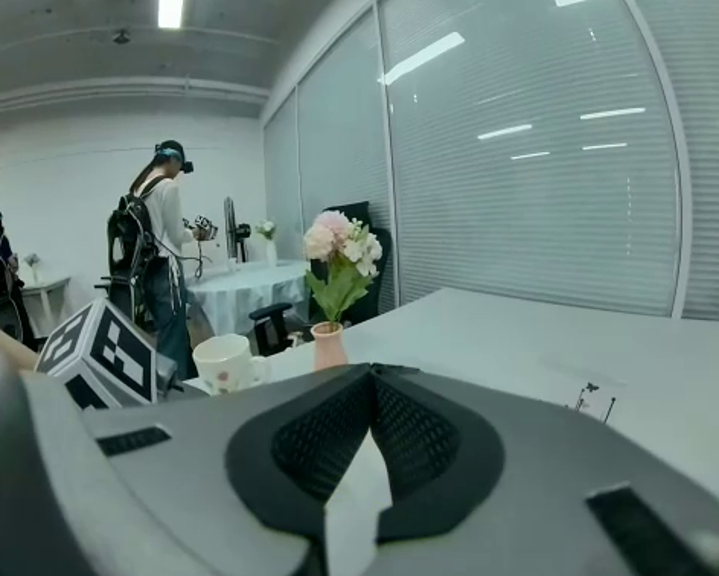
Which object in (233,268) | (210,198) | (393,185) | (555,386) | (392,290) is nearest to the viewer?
(555,386)

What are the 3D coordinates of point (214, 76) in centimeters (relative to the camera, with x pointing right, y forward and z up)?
(-191.6, 189.2, 257.1)

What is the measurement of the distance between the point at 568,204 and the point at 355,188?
3.464ft

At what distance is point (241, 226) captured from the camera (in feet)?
7.65

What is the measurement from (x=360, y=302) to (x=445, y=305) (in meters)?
0.52

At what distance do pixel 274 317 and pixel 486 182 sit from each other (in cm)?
115.1

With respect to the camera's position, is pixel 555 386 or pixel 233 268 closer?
pixel 555 386

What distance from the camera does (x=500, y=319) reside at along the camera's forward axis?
1.887ft

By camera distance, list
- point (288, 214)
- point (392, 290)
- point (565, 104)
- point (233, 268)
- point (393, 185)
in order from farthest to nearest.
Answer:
point (288, 214)
point (233, 268)
point (392, 290)
point (393, 185)
point (565, 104)

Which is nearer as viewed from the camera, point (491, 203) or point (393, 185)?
point (491, 203)

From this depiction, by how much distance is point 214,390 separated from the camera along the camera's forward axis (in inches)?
13.49

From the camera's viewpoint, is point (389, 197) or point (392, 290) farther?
point (392, 290)

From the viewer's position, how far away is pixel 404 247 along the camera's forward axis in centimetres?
106.9

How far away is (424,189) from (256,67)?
10.670 ft

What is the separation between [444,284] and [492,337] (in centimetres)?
46.7

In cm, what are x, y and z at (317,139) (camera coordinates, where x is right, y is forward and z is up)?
(-32.6, 147.5, 109.4)

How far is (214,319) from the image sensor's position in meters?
1.15

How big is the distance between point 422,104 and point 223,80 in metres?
2.98

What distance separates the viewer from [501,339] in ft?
1.57

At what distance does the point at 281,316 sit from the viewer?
3.979 feet

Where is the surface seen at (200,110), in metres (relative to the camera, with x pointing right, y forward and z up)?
(-2.086, 2.060, 2.159)

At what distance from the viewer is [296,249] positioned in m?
2.15

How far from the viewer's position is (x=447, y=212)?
0.84 m
